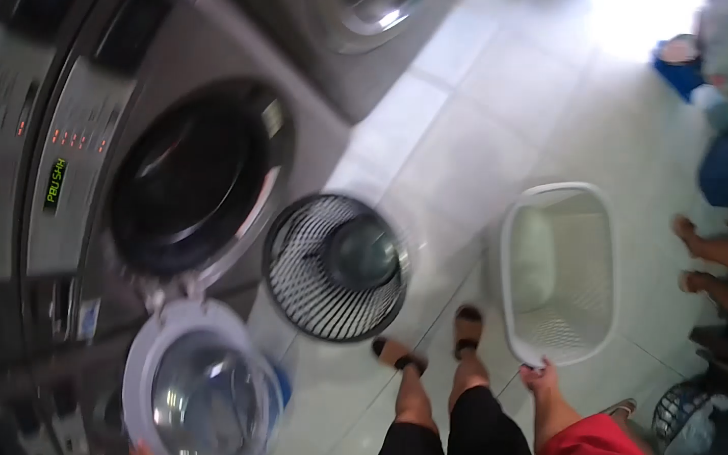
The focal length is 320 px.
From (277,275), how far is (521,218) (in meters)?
0.78

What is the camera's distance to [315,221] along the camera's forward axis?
919mm

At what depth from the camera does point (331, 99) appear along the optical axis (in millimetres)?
847

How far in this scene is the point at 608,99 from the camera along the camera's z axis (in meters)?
0.85

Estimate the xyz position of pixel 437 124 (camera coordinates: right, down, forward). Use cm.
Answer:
(25.6, -36.8, 106.1)

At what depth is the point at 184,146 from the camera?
0.90m

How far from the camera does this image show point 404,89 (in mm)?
1066

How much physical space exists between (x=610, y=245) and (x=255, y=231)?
3.136 ft

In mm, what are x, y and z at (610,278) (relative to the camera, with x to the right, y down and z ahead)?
(616, 143, 609)

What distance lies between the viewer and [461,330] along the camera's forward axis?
103.8 cm

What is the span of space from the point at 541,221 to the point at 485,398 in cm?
63.6

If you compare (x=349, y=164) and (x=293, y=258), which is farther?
(x=349, y=164)

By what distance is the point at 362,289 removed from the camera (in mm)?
1107

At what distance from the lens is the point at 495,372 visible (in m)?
1.00

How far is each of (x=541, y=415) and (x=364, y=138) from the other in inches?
39.56

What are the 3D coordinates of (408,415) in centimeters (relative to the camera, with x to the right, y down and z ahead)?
(9.3, 47.7, 68.7)

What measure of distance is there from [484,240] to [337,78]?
2.382ft

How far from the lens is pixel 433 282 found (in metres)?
1.11

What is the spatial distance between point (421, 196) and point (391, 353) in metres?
0.58
